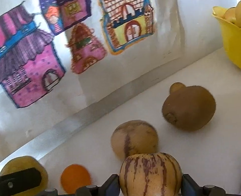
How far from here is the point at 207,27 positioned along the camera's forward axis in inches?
13.02

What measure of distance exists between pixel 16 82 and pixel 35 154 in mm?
104

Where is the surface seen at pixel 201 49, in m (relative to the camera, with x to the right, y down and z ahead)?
(0.156, -0.103, 0.344)

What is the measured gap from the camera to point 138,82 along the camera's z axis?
0.959 ft

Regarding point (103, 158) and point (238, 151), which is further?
point (103, 158)

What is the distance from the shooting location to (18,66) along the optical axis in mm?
189

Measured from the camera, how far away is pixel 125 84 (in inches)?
10.86

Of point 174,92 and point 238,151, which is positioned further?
point 174,92

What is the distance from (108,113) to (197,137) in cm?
13.3

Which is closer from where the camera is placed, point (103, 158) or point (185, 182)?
point (185, 182)

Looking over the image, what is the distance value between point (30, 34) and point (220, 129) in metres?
0.246

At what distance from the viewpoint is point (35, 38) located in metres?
0.189

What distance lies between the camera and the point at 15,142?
0.664ft

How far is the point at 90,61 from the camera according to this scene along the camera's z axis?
232mm

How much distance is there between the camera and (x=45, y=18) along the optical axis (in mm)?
185

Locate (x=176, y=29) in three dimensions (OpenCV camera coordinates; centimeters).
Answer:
(8.9, -11.8, 29.4)

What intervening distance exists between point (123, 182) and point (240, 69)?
0.299 m

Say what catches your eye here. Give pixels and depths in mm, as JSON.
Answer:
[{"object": "striped fruit", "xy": [150, 183], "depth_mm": 111}, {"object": "brown fruit", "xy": [188, 108], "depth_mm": 193}, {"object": "orange fruit", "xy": [76, 177], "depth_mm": 174}]
